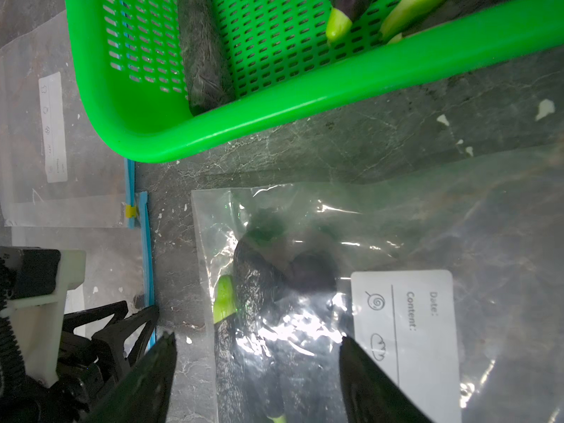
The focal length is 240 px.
### Compared with the point at x=394, y=68, is the point at x=302, y=230 farther from the camera?
a: No
b: Yes
b

### Estimate how far from the lens the point at x=438, y=314 is.
a: 7.8 cm
b: 14.5 cm
b

### Okay, how far behind the point at x=397, y=284 does the point at x=85, y=203 sit?
a: 20.4 cm
b: 14.4 cm
b

### How far apart are the point at x=438, y=314 and the point at x=397, y=284 in real space, point to point?
a: 0.3 cm
b: 0.6 cm
c: 2.6 cm
d: 1.2 cm
c

### whats closer to the camera the point at x=369, y=27 or the point at x=502, y=35
a: the point at x=369, y=27
b: the point at x=502, y=35
b

